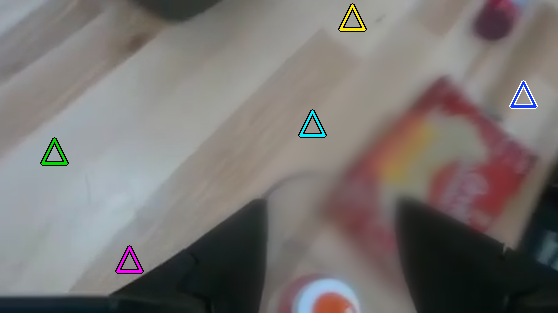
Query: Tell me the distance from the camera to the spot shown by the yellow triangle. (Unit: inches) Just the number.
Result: 13.9
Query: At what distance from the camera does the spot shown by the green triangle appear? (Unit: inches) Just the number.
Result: 10.8
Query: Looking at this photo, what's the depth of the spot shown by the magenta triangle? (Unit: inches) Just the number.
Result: 10.1
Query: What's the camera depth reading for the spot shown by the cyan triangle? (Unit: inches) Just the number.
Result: 12.2
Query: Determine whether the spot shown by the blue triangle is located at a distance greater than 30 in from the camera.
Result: no
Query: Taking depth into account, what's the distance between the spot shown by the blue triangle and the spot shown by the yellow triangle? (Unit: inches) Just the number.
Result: 6.9
